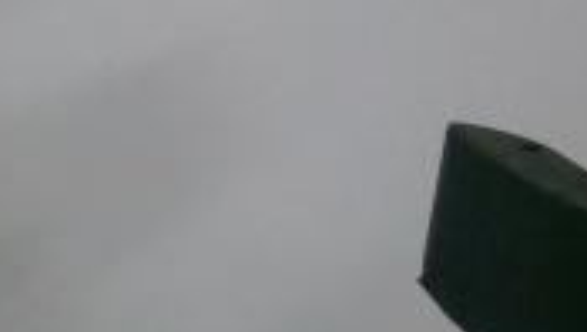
[request] If I'm looking through this camera, how far away is the point at column 330, row 85? Use millimetres. No need to be exact. Leave out the unit.
[reply] 193
[request] If I'm looking through this camera, how far away is the point at column 585, row 72? Use millimetres. No need to be exact. Leave out the unit.
[reply] 248
[request] If I'm looking through this camera, how far away is the point at column 501, row 189? Use millimetres. No need to be exact. Leave out the unit.
[reply] 99
[request] If I'm looking through this camera, how far away is the point at column 155, row 105? Use millimetres. No need to be exact. Leave out the unit.
[reply] 164
[request] If I'm looking through this camera, how far away is the point at column 323, row 72? Use millimetres. No need to be exact. Leave out the unit.
[reply] 194
[request] If I'm looking through this camera, how far away is the point at column 441, row 115? Use millimetres. No need to be exact. Leave out the unit.
[reply] 210
